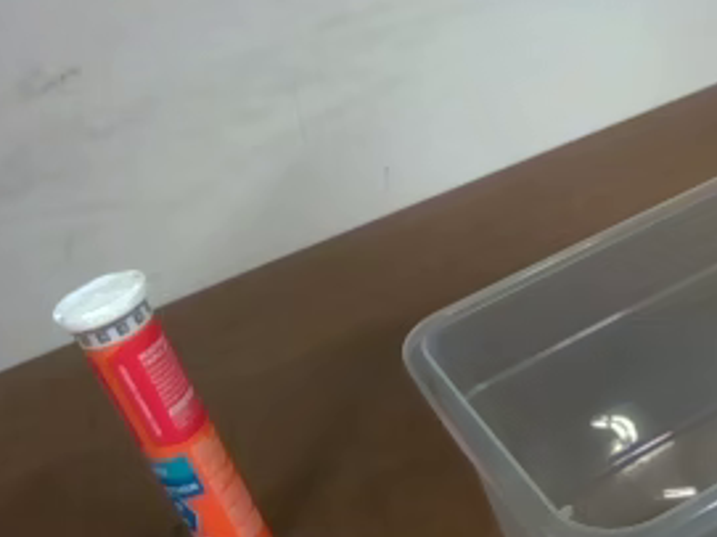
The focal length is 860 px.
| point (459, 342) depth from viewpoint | 30 cm |
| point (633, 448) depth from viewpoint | 34 cm |
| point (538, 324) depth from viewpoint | 31 cm |
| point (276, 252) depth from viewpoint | 64 cm |
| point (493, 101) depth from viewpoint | 63 cm |
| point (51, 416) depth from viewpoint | 54 cm |
